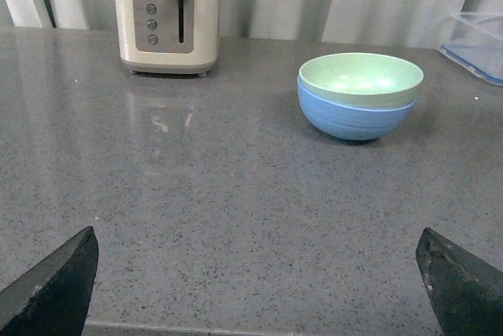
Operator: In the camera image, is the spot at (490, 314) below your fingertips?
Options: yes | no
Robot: yes
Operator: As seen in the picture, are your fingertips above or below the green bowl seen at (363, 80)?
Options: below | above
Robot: below
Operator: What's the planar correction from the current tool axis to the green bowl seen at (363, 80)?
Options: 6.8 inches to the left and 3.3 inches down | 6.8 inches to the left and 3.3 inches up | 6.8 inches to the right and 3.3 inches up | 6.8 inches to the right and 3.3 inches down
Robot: 6.8 inches to the right and 3.3 inches down
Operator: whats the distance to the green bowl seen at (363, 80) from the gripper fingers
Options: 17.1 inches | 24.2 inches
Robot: 17.1 inches
